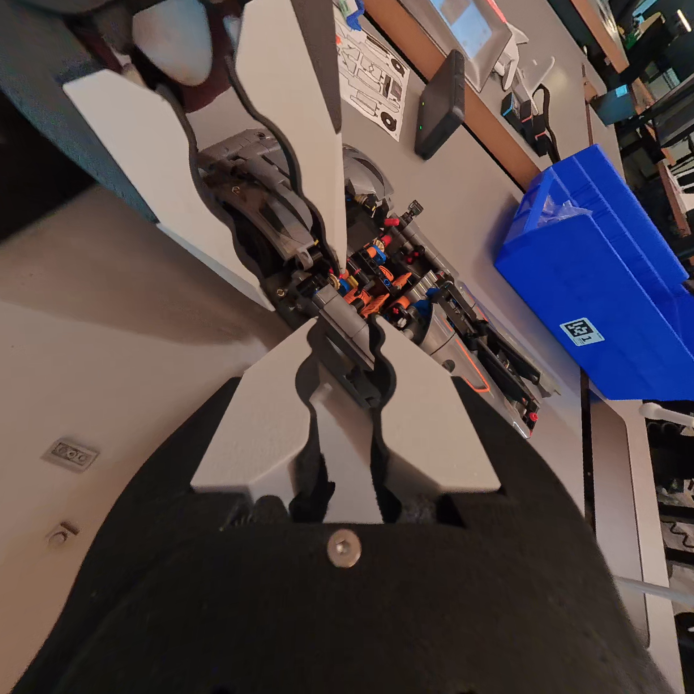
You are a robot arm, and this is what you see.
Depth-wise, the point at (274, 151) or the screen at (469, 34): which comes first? The point at (274, 151)
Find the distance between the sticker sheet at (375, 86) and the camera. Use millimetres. Approx. 347 millimetres
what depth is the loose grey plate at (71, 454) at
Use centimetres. Approx. 13.0 centimetres
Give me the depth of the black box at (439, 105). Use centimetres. Approx. 32.8 centimetres
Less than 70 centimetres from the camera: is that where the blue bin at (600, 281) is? Yep
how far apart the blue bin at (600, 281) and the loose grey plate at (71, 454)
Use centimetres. Approx. 44.4 centimetres
